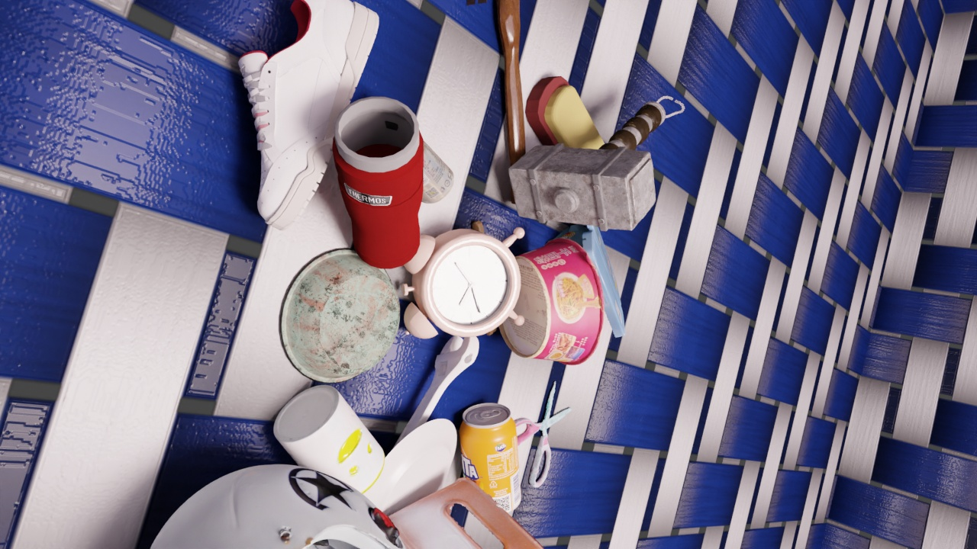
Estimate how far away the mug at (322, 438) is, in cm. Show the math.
Edges: (292, 398), (368, 489)
Actual span ≈ 13.1 cm
Apparent span = √((368 − 292)² + (489 − 398)²) = 119 px
Focal length ≈ 700 px
Depth = focal length × actual span ÷ apparent span = 700 × 13.1 ÷ 119 = 77.1 cm
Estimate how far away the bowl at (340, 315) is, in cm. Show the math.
Edges: (339, 249), (339, 382)
Actual span ≈ 15.1 cm
Apparent span = 382 − 249 = 133 px
Depth = focal length × actual span ÷ apparent span = 700 × 15.1 ÷ 133 = 79.5 cm
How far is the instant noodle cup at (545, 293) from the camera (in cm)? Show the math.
Edges: (557, 237), (557, 362)
Actual span ≈ 17.0 cm
Apparent span = 362 − 237 = 125 px
Depth = focal length × actual span ÷ apparent span = 700 × 17.0 ÷ 125 = 95.2 cm
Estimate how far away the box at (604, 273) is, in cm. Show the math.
Edges: (585, 226), (624, 335)
Actual span ≈ 18.1 cm
Apparent span = √((624 − 585)² + (335 − 226)²) = 116 px
Depth = focal length × actual span ÷ apparent span = 700 × 18.1 ÷ 116 = 109.2 cm
